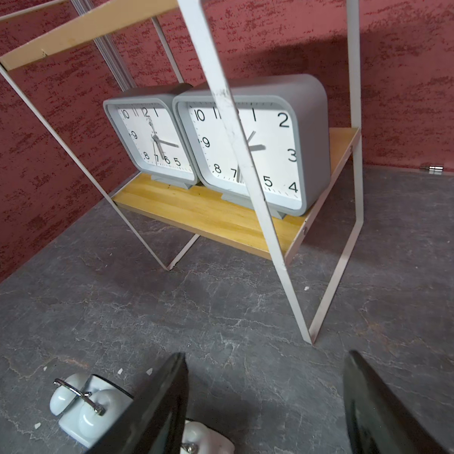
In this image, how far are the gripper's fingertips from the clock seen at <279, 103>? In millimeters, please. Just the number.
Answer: 146
